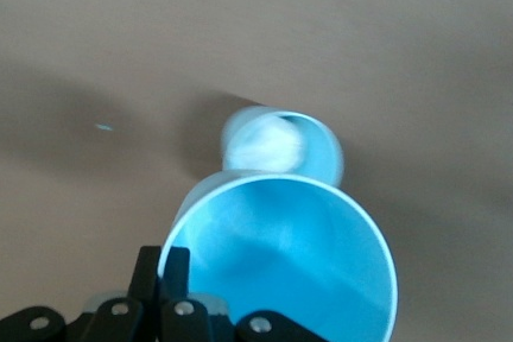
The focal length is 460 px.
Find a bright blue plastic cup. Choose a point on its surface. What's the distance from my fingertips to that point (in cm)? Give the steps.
Where the fingertips would meet: at (163, 290), depth ≈ 16.4 cm
Bright blue plastic cup: at (285, 245), depth ≈ 21.0 cm
Forward = object depth - fingertip depth = 21.0 - 16.4 = 4.6 cm
Right of the fingertips ≈ 5.3 cm
Down from the fingertips ≈ -0.4 cm
Distance = √(forward² + right² + down²) = √(4.6² + 5.3² + (-0.4)²) = 7.0 cm
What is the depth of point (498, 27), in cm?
37.6
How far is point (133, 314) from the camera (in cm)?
11.6
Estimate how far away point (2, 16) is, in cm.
34.8
